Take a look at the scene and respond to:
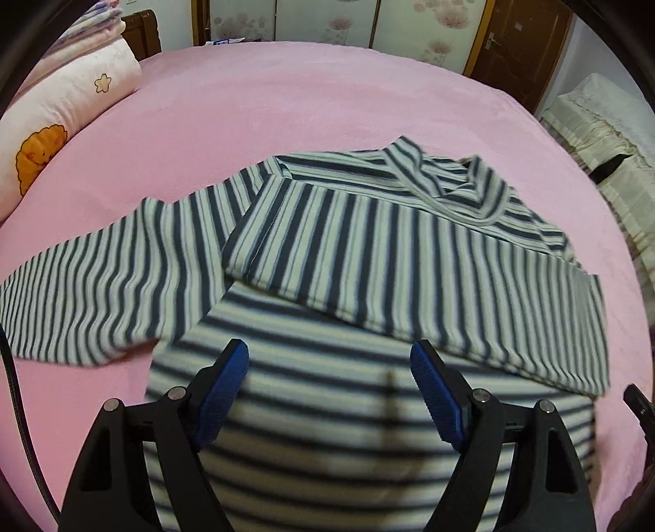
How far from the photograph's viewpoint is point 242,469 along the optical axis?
11.1cm

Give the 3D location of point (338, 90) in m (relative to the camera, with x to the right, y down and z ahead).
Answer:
(0.024, -0.379, 0.412)

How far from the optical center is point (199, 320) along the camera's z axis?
0.15 m

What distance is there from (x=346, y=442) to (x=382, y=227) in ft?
0.52

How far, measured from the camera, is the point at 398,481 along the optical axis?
0.372ft

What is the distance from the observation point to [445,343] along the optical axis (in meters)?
0.15

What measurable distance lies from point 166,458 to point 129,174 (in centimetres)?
35.3

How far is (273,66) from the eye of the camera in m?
0.52

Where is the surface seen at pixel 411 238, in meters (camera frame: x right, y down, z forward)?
(0.069, -0.031, 0.197)

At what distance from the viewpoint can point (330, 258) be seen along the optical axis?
181 mm

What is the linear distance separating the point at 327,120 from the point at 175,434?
0.39 metres

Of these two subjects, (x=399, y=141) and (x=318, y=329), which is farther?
(x=399, y=141)

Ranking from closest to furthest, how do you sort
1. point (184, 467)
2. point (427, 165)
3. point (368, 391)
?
point (184, 467) → point (368, 391) → point (427, 165)

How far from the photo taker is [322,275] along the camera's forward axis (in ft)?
0.57

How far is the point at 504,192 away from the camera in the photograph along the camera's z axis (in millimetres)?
224

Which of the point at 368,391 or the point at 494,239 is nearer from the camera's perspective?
the point at 368,391

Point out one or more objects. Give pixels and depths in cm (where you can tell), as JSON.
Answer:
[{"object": "pink bed", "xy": [327, 102], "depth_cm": 36.5}, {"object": "brown door", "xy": [520, 44]}, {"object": "pink pillow", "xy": [61, 122]}, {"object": "small dark-and-white striped shirt", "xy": [409, 254], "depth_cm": 18.9}]

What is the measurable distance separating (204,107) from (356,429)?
0.51m
